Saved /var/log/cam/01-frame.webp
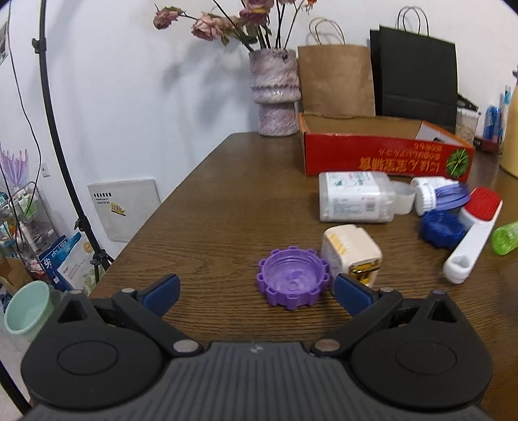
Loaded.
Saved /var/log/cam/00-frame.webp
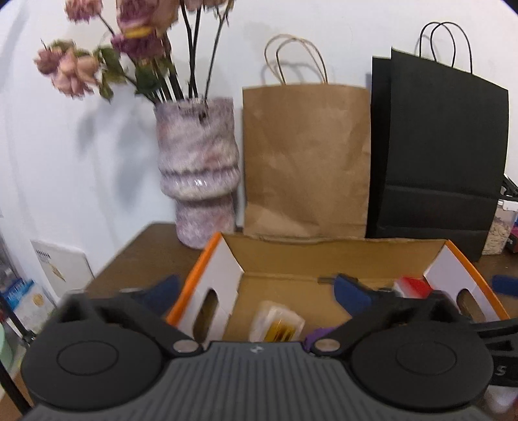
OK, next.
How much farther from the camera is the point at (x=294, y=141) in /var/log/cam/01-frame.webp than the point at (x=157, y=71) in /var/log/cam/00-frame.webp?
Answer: 0.300 m
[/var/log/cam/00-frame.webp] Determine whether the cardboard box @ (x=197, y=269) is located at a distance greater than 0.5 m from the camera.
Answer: no
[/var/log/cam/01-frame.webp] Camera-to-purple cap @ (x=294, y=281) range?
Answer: 0.176 m
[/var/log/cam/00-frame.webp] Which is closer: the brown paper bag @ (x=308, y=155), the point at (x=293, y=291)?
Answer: the point at (x=293, y=291)
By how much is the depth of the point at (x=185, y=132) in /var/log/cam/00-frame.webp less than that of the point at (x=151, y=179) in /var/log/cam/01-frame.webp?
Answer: 0.581 m
